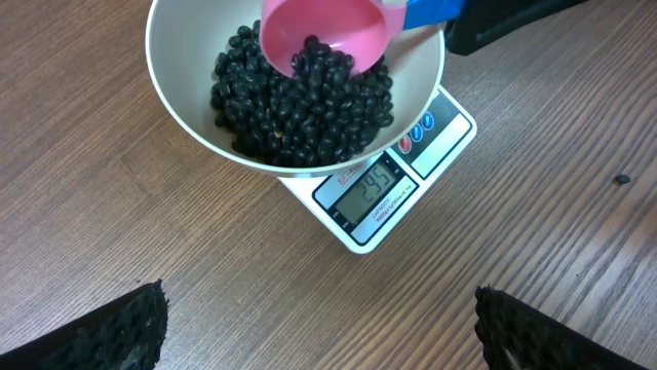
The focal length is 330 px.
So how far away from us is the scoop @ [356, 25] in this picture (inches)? 8.1
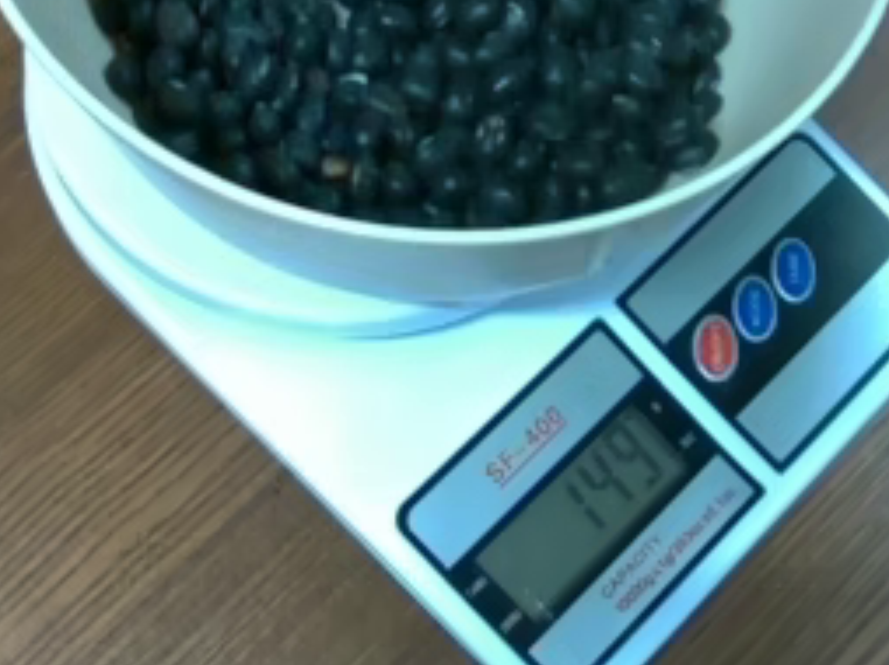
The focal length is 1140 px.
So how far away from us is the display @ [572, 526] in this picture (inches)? 10.0
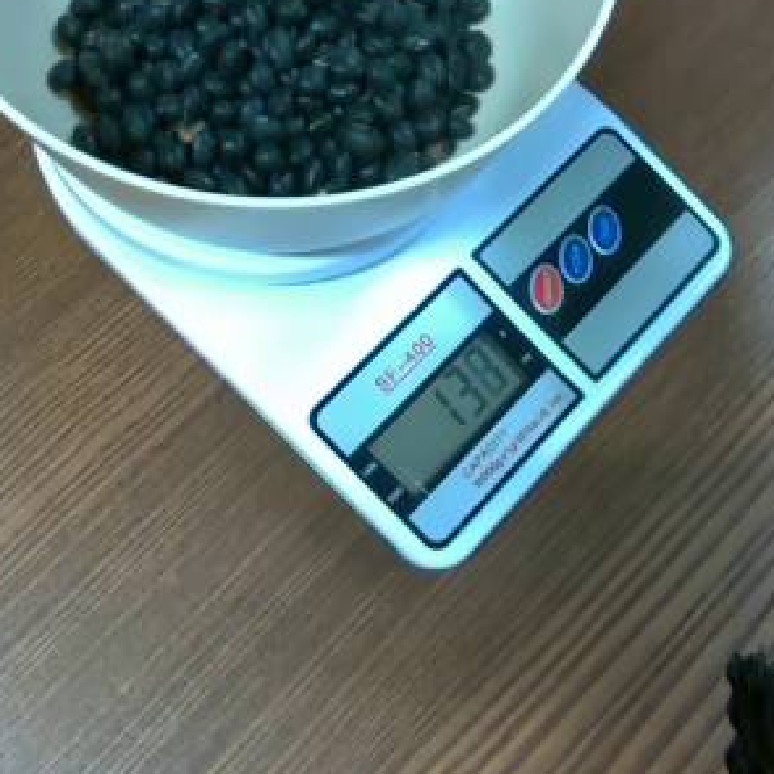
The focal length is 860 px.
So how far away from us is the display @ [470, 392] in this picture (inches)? 10.2
